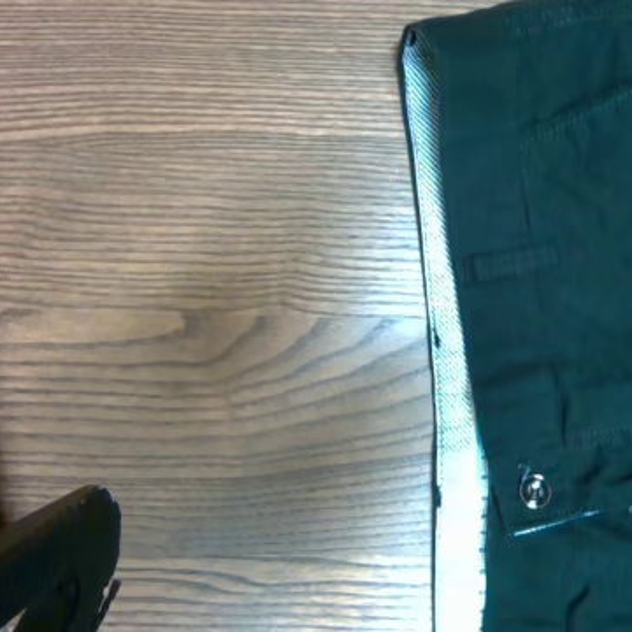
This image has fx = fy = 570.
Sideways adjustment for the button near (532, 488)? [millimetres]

Right: 70 mm.

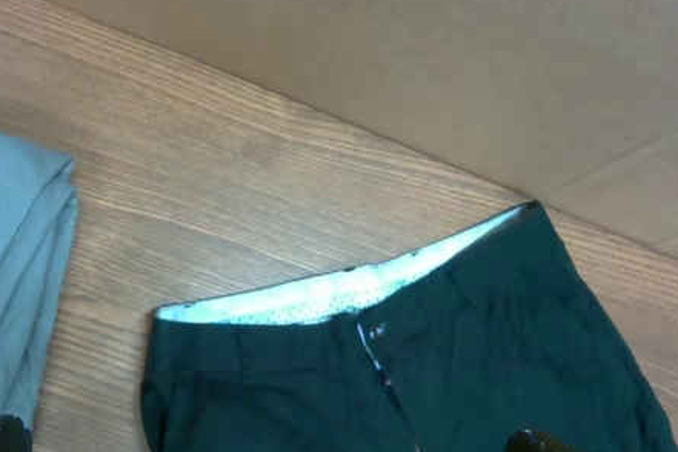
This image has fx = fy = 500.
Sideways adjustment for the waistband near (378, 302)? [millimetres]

Right: 104 mm.

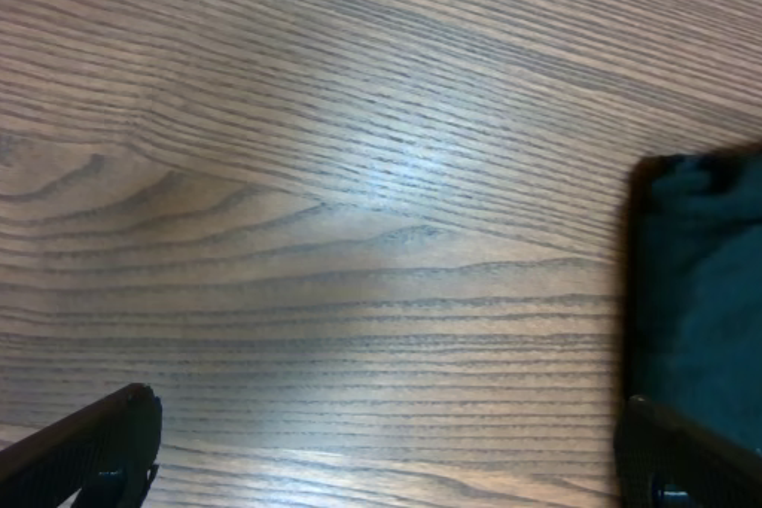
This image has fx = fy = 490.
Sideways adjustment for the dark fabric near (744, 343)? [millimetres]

Right: 187 mm.

